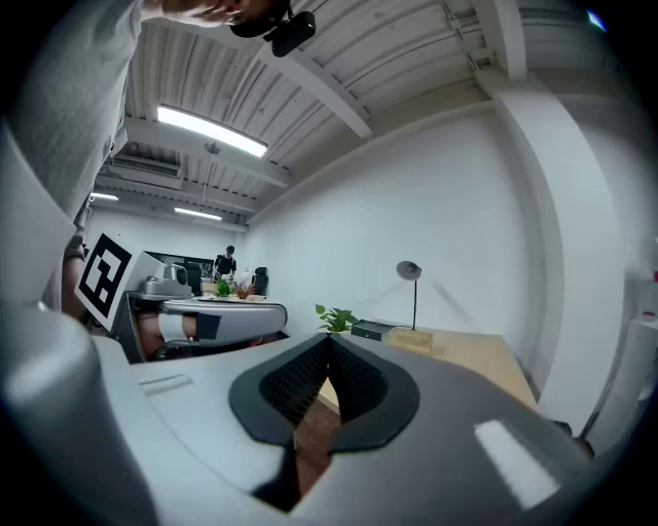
### From the camera, how far is the surface at 358,345? Use m.
approx. 0.09 m

### Say the depth of the surface at 427,254. Use m.
approx. 1.06 m

### The surface at 427,254 and the surface at 328,118: distance? Use m.
approx. 1.82 m

### is the surface at 308,229 more distant from the lens than the surface at 370,143
yes

### How much more distant than the surface at 429,264 is the surface at 328,118? Use m.
approx. 0.40 m

### Estimate the camera's range to the surface at 316,224. Use m.
approx. 2.05 m

